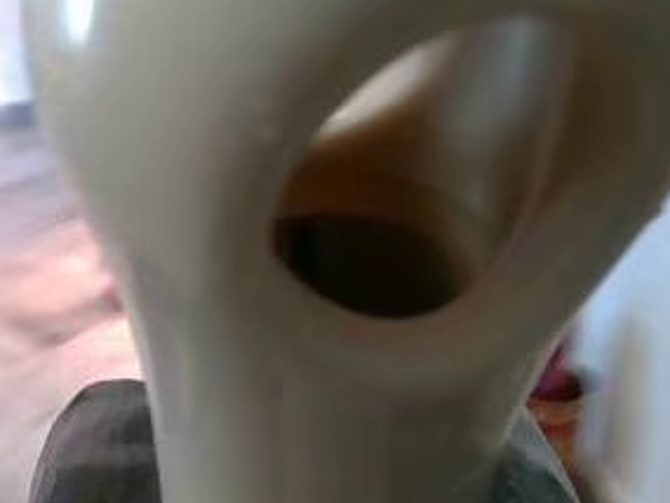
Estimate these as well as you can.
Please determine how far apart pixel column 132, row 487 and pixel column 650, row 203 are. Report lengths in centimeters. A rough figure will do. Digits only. 4
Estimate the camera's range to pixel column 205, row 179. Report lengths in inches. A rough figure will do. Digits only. 2
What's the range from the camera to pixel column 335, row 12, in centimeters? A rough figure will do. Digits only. 5
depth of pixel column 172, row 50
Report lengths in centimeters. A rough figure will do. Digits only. 5
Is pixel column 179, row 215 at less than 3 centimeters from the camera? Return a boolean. False
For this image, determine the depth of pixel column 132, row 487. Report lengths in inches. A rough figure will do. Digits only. 3
